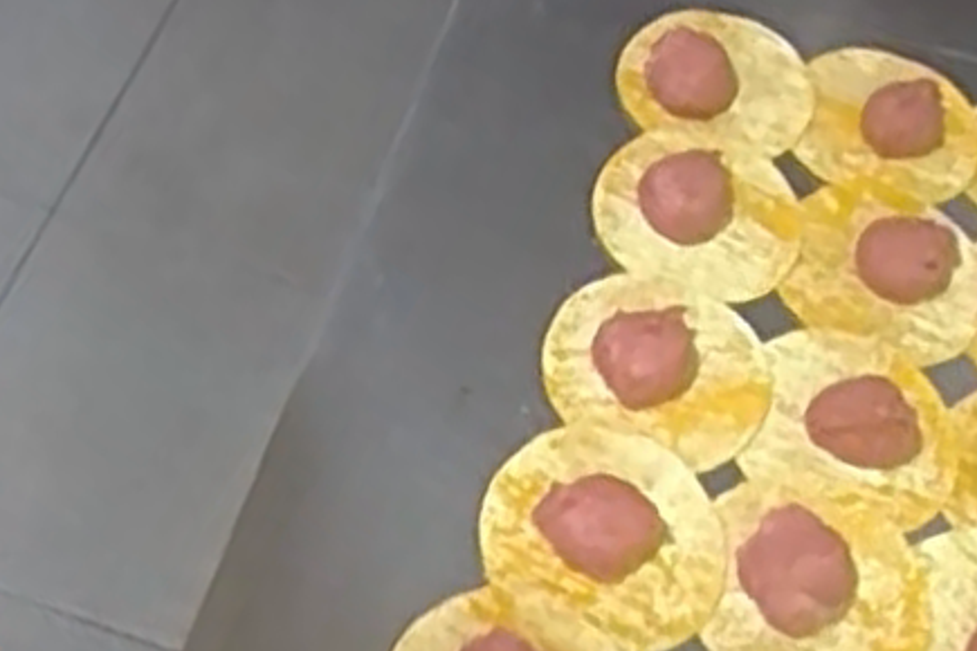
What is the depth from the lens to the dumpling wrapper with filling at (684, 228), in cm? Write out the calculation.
Edges: (591, 217), (801, 217)
Real size across the view ≈ 8.5 cm
Size in the image = 801 - 591 = 210 px
Focal length ≈ 1500 px
Depth = focal length * real size / size in the image = 1500 * 8.5 / 210 = 60.7 cm
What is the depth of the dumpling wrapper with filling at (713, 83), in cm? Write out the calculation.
Edges: (617, 57), (814, 98)
Real size across the view ≈ 8.7 cm
Size in the image = sqrt((814 - 617)^2 + (98 - 57)^2) = 201 px
Depth = focal length * real size / size in the image = 1500 * 8.7 / 201 = 64.9 cm
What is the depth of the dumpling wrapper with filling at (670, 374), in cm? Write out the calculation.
Edges: (548, 326), (767, 411)
Real size across the view ≈ 8.8 cm
Size in the image = sqrt((767 - 548)^2 + (411 - 326)^2) = 235 px
Depth = focal length * real size / size in the image = 1500 * 8.8 / 235 = 56.2 cm
